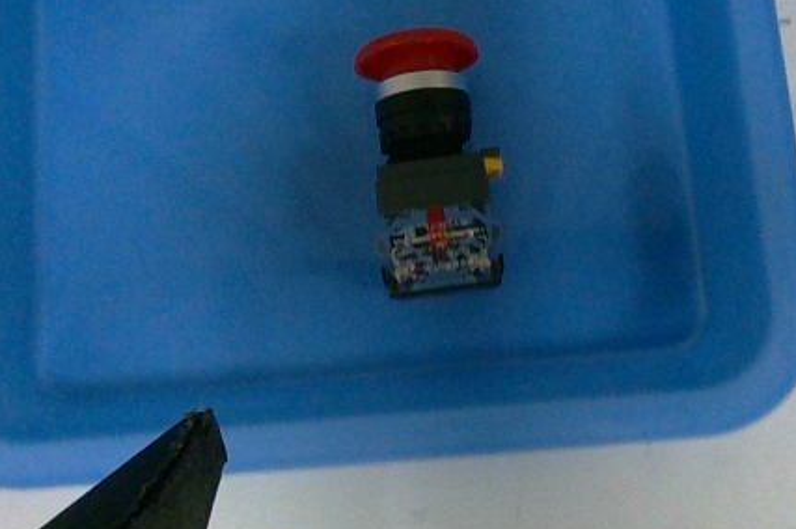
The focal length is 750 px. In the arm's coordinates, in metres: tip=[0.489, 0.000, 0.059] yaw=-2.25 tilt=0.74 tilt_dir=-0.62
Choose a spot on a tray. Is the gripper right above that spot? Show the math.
Tray: pixel (142, 215)
Going straight down, the gripper lands at: (485, 423)
Error right in the image: about -0.115 m
Error up in the image: about 0.066 m
Image right, in the arm's axes = (cos(yaw), sin(yaw)) = (cos(-2.25), sin(-2.25)) = (-0.628, -0.778)
Image up, in the arm's axes = (-sin(yaw), cos(yaw)) = (0.778, -0.628)
Move = error right * image right + error up * image up = -0.115 * (-0.628, -0.778) + 0.066 * (0.778, -0.628) = (0.124, 0.048) m
Target = tip + move = (0.489, 0.000) + (0.124, 0.048) = (0.613, 0.048) m
Length of the move = sqrt(0.124^2 + 0.048^2) = 0.133 m
Lined up (within 0.02 m)? 0.133 >= 0.02, so no
